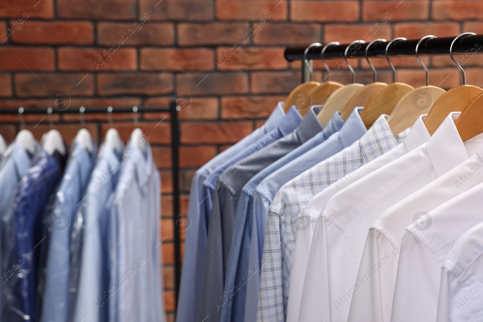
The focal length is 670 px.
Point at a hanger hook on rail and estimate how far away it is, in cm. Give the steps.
Position in the image: (453, 58)
Edge pixels: (459, 34), (463, 84)
Apparent size = √((463 - 459)² + (84 - 34)²) = 50 px
Physical size ≈ 7.5 cm
Depth = focal length · physical size / apparent size = 670 · 7.5 / 50 = 100.5 cm
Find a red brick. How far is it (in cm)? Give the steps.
Position in the image: (53, 33)
Edge pixels: (13, 33), (93, 33)
Apparent size = 93 - 13 = 80 px
Physical size ≈ 19.0 cm
Depth = focal length · physical size / apparent size = 670 · 19.0 / 80 = 159.1 cm
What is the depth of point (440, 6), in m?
1.716
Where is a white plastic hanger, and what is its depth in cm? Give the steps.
Position in the image: (52, 138)
Edge pixels: (48, 108), (55, 151)
Apparent size = √((55 - 48)² + (151 - 108)²) = 44 px
Physical size ≈ 8.5 cm
Depth = focal length · physical size / apparent size = 670 · 8.5 / 44 = 129.4 cm
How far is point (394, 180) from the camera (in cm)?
93.4
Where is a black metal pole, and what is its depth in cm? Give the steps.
Position in the image: (175, 192)
Edge pixels: (174, 99), (177, 308)
Apparent size = √((177 - 174)² + (308 - 99)²) = 209 px
Physical size ≈ 45.7 cm
Depth = focal length · physical size / apparent size = 670 · 45.7 / 209 = 146.5 cm
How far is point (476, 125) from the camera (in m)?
0.951
